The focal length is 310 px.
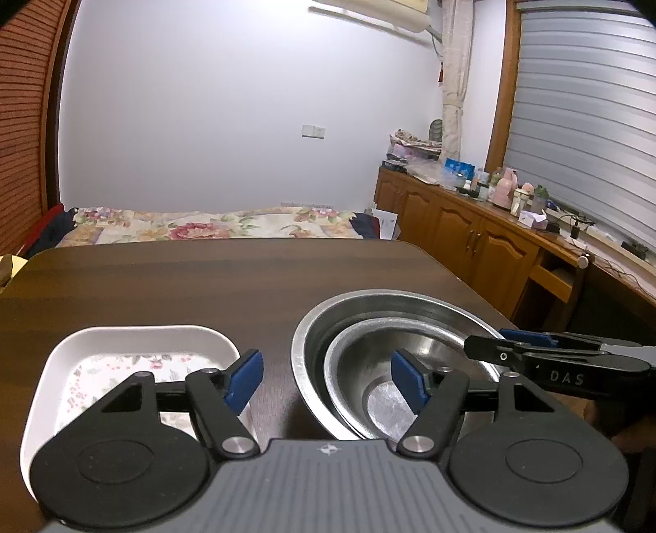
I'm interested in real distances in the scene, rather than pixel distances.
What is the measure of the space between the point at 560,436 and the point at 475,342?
0.17m

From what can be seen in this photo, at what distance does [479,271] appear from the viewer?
1436 mm

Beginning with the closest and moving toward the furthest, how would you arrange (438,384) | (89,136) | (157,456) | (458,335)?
(157,456) → (438,384) → (458,335) → (89,136)

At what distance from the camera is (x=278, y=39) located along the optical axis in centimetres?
159.5

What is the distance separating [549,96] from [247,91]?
2.00 meters

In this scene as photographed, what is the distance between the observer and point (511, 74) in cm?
140.6

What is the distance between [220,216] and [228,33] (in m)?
1.39

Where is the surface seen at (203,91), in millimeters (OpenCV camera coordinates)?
(-859, -1300, 1630)

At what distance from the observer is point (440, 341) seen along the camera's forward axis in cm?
23.2

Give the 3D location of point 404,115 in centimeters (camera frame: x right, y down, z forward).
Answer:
(60.4, -137.8, 217.2)

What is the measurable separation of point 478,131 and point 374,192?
101.2 cm

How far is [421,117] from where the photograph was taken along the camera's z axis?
221.6cm

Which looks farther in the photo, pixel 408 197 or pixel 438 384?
pixel 408 197

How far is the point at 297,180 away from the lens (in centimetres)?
220.5

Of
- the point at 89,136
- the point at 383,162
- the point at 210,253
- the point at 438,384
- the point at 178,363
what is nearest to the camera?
the point at 438,384

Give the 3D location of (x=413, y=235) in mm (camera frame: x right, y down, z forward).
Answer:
(557, -323, 1995)

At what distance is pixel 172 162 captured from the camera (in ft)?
5.92

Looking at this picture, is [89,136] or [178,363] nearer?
[178,363]

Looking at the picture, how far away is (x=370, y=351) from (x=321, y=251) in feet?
0.90

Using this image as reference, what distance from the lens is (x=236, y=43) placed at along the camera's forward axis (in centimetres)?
151.7

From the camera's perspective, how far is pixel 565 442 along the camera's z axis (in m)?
0.05

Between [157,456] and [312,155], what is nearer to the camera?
[157,456]

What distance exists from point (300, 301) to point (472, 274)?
139.3cm
